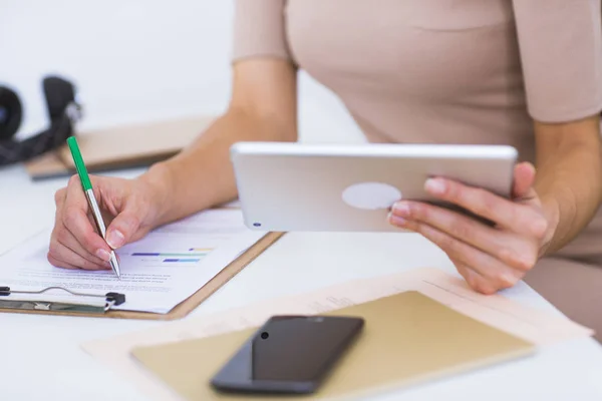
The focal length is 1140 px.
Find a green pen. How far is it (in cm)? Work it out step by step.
Pixel: (91, 197)
Edge pixels: (69, 136), (119, 279)
Apparent span = sqrt((119 - 69)^2 + (279 - 136)^2) = 151 px
Actual span ≈ 11.8 cm
Depth = focal length * actual span / apparent span = 1140 * 11.8 / 151 = 89.1 cm
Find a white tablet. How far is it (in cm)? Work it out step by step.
Pixel: (353, 180)
Edge pixels: (239, 190), (514, 164)
Apparent span = sqrt((514 - 239)^2 + (190 - 164)^2) = 276 px
Actual span ≈ 19.1 cm
Depth = focal length * actual span / apparent span = 1140 * 19.1 / 276 = 78.9 cm
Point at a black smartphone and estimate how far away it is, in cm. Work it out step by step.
Pixel: (289, 354)
Edge pixels: (211, 384), (363, 324)
Apparent span = sqrt((363 - 211)^2 + (384 - 324)^2) = 163 px
Actual span ≈ 10.3 cm
Depth = focal length * actual span / apparent span = 1140 * 10.3 / 163 = 72.0 cm
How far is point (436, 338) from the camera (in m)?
0.742
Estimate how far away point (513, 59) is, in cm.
103.9
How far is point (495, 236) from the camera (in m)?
0.788
